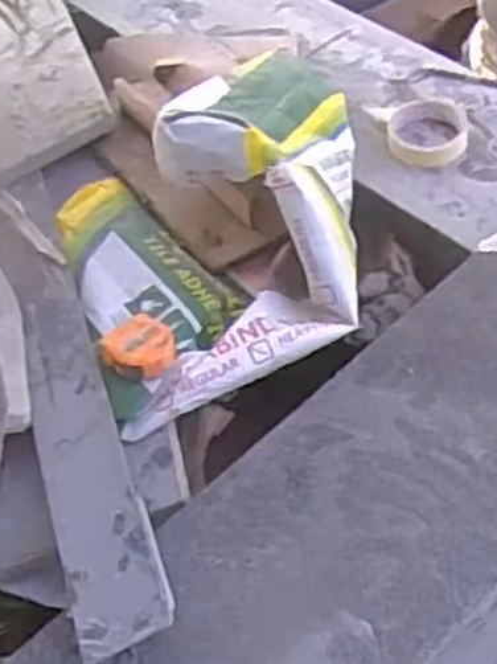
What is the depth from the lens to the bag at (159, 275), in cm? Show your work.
Edges: (78, 293), (354, 153)
Actual span parallel to the image plane ≈ 29.4 cm
Apparent span = sqrt((354 - 78)^2 + (293 - 153)^2) = 309 px
Focal length ≈ 920 px
Distance = focal length * actual span / apparent span = 920 * 29.4 / 309 = 87.5 cm
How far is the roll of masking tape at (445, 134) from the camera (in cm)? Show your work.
Edges: (385, 132), (469, 132)
Actual span parallel to the image plane ≈ 9.1 cm
Apparent span = 469 - 385 = 84 px
Distance = focal length * actual span / apparent span = 920 * 9.1 / 84 = 99.7 cm
